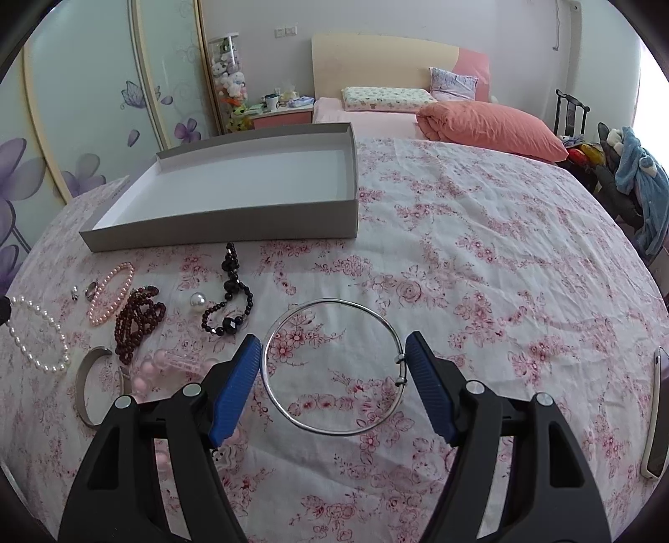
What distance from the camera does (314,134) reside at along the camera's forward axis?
1.047 ft

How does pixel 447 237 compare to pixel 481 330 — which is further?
pixel 447 237

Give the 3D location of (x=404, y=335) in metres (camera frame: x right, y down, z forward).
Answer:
(0.040, 0.037, 0.142)

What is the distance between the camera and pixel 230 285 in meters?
0.165

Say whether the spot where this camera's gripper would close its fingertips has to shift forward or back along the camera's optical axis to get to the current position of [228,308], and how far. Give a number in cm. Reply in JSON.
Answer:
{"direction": "forward", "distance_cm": 3.1}

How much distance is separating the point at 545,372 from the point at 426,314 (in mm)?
93

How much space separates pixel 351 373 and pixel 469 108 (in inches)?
48.58

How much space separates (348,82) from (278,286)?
6.852ft

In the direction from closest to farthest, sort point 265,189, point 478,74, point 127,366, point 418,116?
point 127,366 < point 265,189 < point 418,116 < point 478,74

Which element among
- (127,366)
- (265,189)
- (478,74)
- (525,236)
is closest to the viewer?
(127,366)

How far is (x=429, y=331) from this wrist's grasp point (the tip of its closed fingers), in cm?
5.7

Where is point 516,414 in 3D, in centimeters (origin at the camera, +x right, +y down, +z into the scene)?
(5.6, 4.4, 5.5)

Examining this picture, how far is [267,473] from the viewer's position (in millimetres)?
93

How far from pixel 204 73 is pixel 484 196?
7.594 ft

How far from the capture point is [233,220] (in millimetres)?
183

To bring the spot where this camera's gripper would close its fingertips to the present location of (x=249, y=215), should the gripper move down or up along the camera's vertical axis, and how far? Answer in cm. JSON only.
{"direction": "up", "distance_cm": 7.8}

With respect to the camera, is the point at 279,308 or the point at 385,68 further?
the point at 385,68

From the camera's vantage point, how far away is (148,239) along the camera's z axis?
0.650 ft

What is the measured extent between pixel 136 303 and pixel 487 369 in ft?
0.797

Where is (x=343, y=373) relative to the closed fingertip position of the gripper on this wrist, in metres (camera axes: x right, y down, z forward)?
(0.004, 0.018, 0.000)

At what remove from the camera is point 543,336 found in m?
0.128

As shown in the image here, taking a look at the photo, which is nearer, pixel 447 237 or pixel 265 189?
pixel 447 237

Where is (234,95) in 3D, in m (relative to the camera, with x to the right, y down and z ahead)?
(-0.778, -1.374, 1.554)

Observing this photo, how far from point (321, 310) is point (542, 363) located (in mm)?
150

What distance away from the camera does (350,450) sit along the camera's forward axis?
10.1 cm

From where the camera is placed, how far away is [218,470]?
0.302 feet

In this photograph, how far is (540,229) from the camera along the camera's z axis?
0.658 feet
